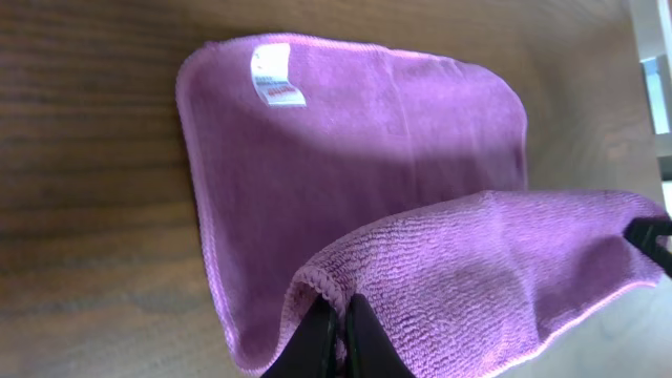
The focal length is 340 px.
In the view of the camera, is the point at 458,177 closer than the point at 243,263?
No

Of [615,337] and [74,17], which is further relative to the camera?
[615,337]

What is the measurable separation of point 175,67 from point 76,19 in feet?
0.123

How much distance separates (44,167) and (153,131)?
0.039 meters

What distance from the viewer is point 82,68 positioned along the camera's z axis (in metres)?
0.131

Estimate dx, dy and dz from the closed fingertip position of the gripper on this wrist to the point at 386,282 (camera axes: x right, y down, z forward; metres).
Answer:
(0.019, 0.001, 0.033)

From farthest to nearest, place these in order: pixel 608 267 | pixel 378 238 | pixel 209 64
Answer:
pixel 608 267 → pixel 209 64 → pixel 378 238

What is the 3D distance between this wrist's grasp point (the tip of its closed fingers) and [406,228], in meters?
0.058

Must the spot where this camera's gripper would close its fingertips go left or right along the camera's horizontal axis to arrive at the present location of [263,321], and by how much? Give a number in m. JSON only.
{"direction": "left", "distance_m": 0.035}

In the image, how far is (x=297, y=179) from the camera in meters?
0.178

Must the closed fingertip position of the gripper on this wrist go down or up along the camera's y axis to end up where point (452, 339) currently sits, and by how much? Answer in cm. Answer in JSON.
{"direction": "down", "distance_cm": 2.7}

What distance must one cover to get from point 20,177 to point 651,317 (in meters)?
0.750

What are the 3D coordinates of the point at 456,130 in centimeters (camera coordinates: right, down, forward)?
(9.0, -4.5, 26.0)

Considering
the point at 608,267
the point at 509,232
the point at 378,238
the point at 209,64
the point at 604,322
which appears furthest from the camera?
the point at 604,322

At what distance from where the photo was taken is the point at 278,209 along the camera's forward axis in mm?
170

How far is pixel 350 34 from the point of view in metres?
0.214

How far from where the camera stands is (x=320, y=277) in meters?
0.090

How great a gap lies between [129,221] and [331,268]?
91 mm

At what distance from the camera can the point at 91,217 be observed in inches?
5.05

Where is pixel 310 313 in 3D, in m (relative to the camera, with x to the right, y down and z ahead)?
(-0.007, 0.029, 0.079)

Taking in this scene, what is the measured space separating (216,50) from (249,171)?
2.28 inches

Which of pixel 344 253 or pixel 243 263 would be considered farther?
pixel 243 263

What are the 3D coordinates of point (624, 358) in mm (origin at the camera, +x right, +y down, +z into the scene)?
(370, 219, 438)

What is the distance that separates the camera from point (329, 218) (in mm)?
187

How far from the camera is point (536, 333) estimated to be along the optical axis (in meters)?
0.173

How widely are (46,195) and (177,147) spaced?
49mm

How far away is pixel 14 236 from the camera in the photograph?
116 millimetres
